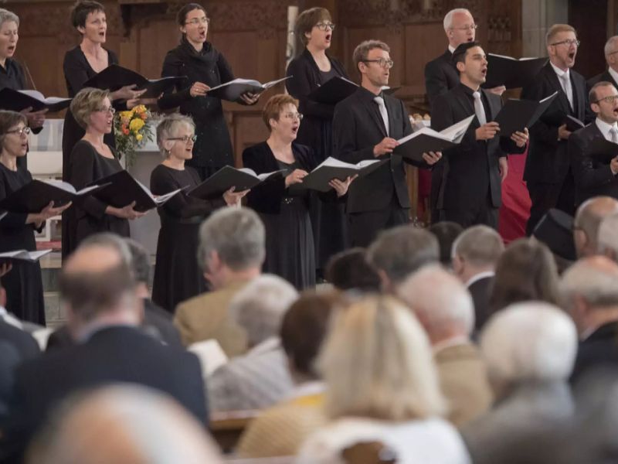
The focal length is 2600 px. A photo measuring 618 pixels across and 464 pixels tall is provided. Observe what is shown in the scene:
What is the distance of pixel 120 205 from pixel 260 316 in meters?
6.96

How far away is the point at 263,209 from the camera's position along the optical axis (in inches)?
618

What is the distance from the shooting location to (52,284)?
18297 mm

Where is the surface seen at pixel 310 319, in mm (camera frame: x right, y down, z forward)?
(5, 213, 6359)

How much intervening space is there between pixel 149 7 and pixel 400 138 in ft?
32.8

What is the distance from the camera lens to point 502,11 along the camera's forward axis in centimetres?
2511

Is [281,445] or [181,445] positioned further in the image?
[281,445]

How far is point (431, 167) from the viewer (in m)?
16.1

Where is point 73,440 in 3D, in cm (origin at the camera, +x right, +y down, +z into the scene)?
(-25, 22, 271)

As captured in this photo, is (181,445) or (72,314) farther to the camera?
(72,314)

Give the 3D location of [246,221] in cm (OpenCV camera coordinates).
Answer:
(-22, -4, 930)

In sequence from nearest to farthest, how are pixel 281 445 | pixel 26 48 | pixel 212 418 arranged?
pixel 281 445 < pixel 212 418 < pixel 26 48

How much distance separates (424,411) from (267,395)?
234cm

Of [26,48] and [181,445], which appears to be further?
[26,48]

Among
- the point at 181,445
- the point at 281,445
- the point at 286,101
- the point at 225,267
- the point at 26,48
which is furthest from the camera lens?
the point at 26,48

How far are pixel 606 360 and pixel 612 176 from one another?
925 centimetres

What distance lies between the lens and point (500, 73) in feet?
54.6

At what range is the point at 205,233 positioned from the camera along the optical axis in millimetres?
9406

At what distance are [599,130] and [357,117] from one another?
1.89 metres

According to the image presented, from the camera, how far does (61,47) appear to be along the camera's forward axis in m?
26.6

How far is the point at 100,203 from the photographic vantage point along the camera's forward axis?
47.1ft

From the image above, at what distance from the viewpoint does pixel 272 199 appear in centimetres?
1560

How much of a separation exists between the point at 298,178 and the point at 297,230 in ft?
2.56
